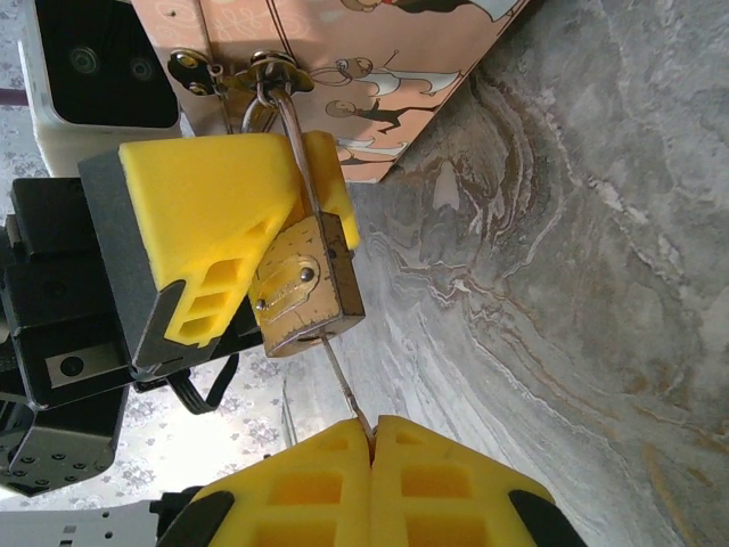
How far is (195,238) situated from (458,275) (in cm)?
9.0

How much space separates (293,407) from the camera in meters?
0.620

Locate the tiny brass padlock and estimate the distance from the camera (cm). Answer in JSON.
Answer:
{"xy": [305, 294], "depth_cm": 10.0}

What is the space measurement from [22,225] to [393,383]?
0.158 meters

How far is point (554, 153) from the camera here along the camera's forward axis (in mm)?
106

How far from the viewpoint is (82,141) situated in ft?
0.503

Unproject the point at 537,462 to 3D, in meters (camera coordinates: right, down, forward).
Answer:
(0.043, 0.047, 0.110)

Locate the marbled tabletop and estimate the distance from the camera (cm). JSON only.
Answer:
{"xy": [570, 285], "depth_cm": 10.0}

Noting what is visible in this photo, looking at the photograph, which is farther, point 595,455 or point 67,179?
point 67,179

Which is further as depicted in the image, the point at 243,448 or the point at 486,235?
the point at 243,448

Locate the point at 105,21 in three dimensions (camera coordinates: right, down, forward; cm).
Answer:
(-8.8, -8.6, 14.9)

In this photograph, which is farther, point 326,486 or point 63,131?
point 63,131

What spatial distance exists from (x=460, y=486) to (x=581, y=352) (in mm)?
44

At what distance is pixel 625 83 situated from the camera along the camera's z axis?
0.086m

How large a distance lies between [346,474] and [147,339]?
0.064 m

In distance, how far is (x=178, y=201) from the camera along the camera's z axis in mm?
94

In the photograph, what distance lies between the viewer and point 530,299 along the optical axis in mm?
114

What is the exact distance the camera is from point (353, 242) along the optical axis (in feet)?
0.420

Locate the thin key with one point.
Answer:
(345, 385)

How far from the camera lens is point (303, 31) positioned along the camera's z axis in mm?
100
